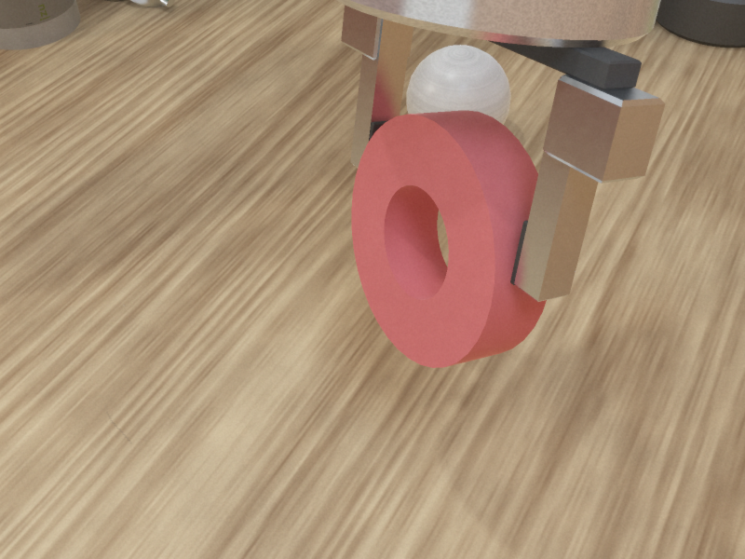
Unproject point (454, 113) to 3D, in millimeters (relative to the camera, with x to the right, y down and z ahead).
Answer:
(22, -45, 233)

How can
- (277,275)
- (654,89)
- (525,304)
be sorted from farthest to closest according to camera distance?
(654,89) → (277,275) → (525,304)

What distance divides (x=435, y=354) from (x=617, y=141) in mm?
86

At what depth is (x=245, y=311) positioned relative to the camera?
0.387 meters

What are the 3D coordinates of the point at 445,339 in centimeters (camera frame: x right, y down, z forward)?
(2.0, 1.6, 23.3)

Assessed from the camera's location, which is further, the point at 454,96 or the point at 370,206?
the point at 454,96

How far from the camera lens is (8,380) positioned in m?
0.361

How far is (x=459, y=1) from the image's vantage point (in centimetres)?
17.5

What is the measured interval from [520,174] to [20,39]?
44.5 centimetres

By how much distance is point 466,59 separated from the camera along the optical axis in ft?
1.425

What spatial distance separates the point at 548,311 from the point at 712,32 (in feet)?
0.856

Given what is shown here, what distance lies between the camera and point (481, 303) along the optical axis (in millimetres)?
217

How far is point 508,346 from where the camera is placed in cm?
23.5

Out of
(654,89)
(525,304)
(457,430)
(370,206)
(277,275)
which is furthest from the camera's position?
(654,89)

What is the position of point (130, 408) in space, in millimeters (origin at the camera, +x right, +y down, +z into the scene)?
(-98, 52, 350)

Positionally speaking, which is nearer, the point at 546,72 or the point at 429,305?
the point at 429,305

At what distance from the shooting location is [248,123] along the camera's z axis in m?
0.493

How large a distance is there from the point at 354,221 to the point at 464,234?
0.056 metres

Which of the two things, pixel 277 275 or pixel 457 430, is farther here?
pixel 277 275

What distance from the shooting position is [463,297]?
0.732 ft

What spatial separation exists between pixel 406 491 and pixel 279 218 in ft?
0.550

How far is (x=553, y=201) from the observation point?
195mm

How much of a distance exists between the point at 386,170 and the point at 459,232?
3.7cm
